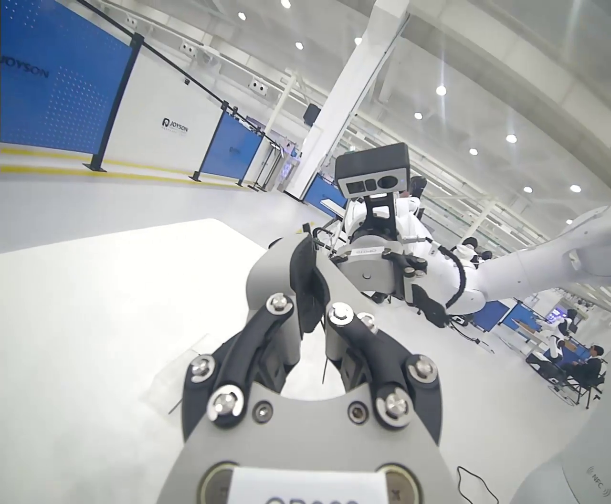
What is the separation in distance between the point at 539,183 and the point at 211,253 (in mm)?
6549

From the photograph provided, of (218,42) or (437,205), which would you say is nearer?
(218,42)

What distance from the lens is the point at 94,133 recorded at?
6.108 feet

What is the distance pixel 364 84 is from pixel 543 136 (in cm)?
331.1

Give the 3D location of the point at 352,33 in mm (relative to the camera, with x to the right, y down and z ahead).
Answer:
(742, -3931, 3883)

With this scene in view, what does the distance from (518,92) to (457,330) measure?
3917 mm

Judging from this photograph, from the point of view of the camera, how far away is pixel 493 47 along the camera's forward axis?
2.806 m

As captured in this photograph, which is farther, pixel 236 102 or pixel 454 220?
pixel 454 220

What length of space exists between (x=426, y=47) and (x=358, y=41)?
45.95 inches

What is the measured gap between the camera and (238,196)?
12.704ft

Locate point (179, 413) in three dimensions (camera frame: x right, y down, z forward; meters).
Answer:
(-0.149, 0.183, 0.249)

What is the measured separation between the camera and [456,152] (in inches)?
204.66

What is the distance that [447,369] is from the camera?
7.443ft

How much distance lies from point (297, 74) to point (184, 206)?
402.8 cm

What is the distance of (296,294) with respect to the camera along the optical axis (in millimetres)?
103

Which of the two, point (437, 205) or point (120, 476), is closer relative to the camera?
point (120, 476)

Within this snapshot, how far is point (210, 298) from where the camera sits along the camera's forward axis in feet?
1.467

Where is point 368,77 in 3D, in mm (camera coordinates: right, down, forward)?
(982, -2977, 3770)

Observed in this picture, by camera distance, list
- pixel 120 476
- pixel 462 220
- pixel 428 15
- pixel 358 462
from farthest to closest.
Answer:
pixel 462 220 → pixel 428 15 → pixel 120 476 → pixel 358 462

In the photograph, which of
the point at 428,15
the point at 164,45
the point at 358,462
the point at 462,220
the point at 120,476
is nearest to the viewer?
the point at 358,462

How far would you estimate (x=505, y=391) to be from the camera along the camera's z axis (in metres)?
2.359

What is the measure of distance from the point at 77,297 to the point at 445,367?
111.80 inches

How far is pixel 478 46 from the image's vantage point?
2.851 metres
